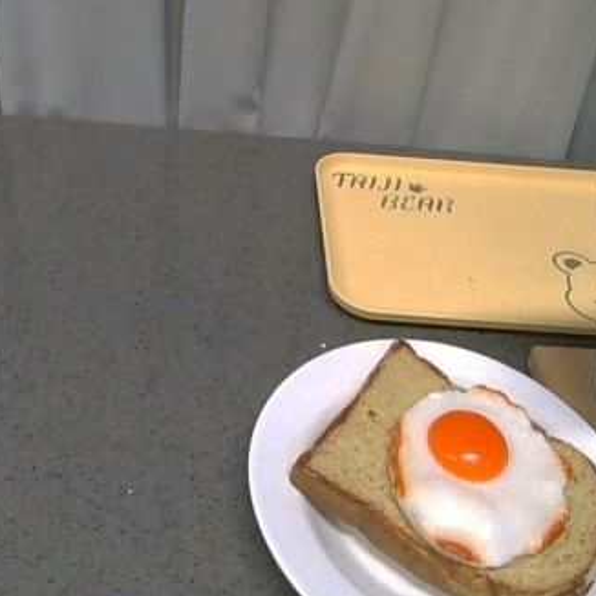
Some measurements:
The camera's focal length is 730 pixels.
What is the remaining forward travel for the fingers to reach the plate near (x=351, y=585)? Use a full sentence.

Only counting the approach direction, the plate near (x=351, y=585) is forward of the fingertip plane by 12.4 cm.

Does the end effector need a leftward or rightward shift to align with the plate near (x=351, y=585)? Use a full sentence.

Aligning the TCP with the plate near (x=351, y=585) requires a shift to the right.

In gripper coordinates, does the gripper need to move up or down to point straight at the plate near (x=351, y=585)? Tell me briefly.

Move down.

